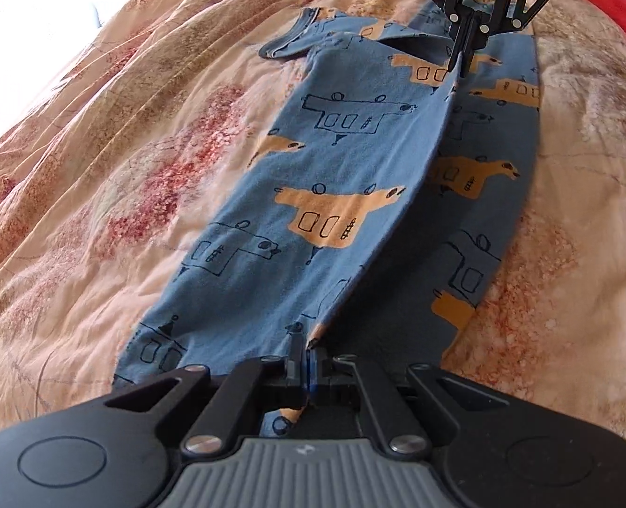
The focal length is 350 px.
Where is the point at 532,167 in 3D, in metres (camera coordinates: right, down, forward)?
(0.168, -0.067, 0.222)

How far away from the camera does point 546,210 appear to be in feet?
0.682

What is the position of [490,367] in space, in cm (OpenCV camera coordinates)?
(10.0, 6.3, 17.1)

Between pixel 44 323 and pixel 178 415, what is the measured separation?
333mm

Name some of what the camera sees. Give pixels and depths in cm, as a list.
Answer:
- peach floral duvet [92,169]: 41.4 cm

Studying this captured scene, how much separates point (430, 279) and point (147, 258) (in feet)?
0.798

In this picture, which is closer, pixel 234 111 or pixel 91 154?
pixel 234 111

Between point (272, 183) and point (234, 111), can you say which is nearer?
point (272, 183)

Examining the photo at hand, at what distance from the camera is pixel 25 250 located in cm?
37.9

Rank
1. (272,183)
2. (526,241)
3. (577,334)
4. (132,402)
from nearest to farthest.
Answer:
(132,402) → (577,334) → (526,241) → (272,183)

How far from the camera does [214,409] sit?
0.230 ft

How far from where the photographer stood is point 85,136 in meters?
0.451

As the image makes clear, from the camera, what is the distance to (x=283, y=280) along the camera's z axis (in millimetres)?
191

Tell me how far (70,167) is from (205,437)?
1.821 ft

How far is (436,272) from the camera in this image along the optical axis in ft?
0.649

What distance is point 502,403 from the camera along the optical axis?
6.7cm

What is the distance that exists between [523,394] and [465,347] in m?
0.045

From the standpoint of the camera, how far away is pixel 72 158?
444 mm
